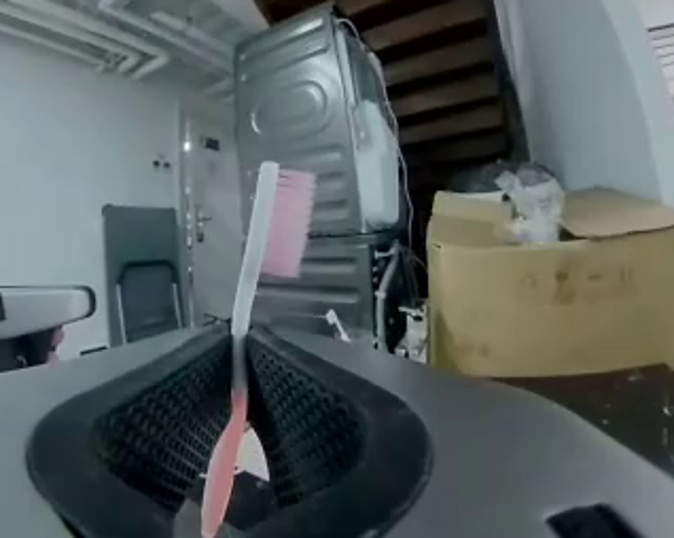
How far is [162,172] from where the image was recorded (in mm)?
2288

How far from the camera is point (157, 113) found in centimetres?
219.0

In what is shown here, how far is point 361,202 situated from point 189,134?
2288mm

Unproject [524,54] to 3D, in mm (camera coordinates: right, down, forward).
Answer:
(1199, -1156, 1568)

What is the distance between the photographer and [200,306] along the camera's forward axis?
8.814 feet

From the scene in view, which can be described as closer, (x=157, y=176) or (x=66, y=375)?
(x=66, y=375)

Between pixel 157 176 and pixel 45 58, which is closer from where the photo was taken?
pixel 45 58

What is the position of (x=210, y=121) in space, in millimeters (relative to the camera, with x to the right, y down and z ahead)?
(-1208, -1404, 2708)

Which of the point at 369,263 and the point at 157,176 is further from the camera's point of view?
the point at 157,176

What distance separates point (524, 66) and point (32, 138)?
3.185 m

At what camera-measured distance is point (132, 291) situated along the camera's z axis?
1.944m

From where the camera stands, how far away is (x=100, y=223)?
6.005ft

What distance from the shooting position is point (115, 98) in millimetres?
1812

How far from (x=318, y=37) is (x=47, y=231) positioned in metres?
1.959

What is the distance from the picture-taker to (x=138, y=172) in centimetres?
208.8

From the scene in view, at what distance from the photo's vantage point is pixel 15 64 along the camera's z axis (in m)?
1.083

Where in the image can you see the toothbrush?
[255, 248]

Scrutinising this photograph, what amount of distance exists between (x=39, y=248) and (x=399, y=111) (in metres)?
2.595
